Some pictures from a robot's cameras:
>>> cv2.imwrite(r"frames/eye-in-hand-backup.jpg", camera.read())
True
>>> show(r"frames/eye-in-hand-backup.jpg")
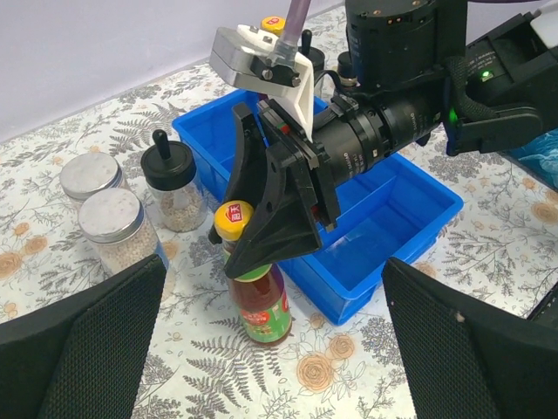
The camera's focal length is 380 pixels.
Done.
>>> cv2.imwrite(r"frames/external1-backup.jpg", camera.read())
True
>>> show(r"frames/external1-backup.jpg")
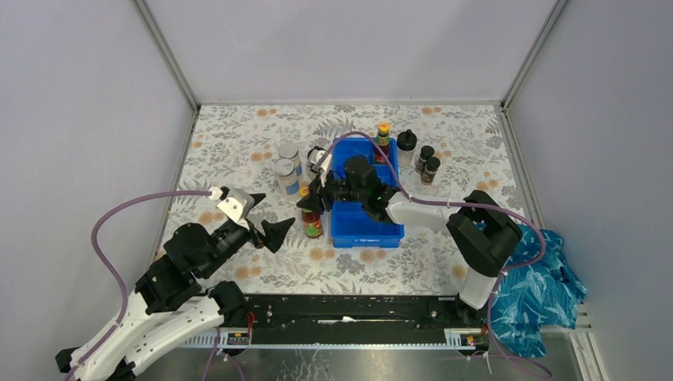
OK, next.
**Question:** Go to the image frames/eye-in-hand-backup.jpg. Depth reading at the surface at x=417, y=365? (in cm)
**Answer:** 11.2 cm

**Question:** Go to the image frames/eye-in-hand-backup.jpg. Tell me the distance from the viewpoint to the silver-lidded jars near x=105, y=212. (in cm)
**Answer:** 34.1 cm

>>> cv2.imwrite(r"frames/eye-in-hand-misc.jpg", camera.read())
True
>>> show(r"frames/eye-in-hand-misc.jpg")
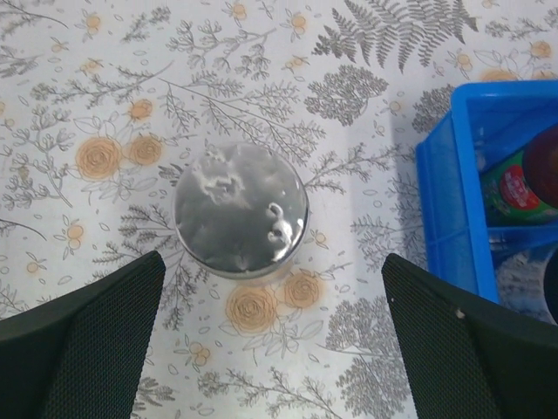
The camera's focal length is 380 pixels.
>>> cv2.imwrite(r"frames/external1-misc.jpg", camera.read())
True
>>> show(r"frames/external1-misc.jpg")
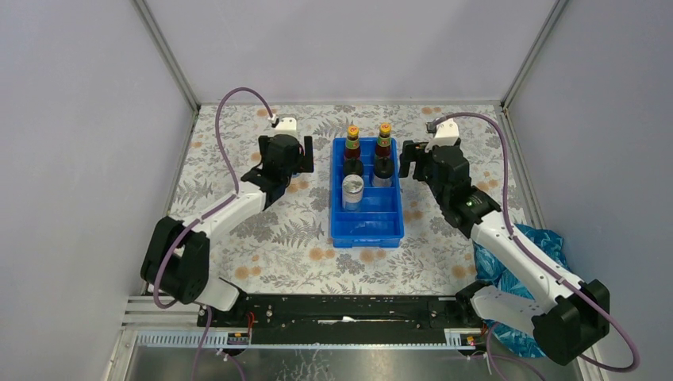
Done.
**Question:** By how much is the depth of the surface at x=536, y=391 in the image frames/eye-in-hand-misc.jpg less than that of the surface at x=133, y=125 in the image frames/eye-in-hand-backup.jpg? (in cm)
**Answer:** 58.1 cm

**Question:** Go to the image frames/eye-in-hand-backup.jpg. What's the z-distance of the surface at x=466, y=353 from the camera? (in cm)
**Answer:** 8.4 cm

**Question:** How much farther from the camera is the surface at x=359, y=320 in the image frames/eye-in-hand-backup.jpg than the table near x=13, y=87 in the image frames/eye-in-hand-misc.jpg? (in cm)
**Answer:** 9.5 cm

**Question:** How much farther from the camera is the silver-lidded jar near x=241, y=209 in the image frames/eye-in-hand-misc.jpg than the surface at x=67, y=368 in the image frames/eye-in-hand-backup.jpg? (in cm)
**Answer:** 7.4 cm

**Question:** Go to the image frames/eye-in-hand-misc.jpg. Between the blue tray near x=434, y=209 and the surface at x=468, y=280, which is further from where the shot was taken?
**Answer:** the blue tray near x=434, y=209

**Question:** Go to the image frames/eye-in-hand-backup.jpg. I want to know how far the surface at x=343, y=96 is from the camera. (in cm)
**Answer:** 28.2 cm

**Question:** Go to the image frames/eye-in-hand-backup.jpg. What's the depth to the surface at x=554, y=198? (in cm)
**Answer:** 54.9 cm

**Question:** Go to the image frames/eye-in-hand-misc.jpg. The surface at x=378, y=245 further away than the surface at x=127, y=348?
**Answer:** yes

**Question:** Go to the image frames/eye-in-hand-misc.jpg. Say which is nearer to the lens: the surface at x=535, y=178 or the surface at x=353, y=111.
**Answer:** the surface at x=535, y=178

